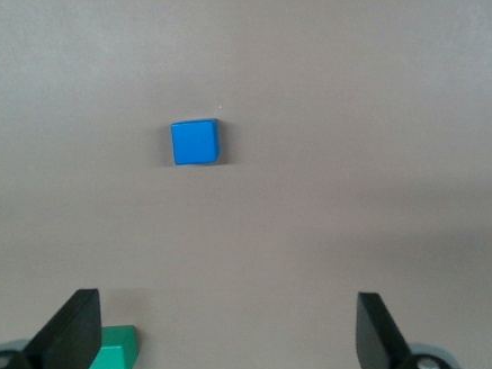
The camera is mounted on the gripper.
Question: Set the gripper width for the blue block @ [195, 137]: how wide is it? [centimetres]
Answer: Somewhere near 5 centimetres.

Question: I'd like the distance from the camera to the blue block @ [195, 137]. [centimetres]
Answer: 51 centimetres.

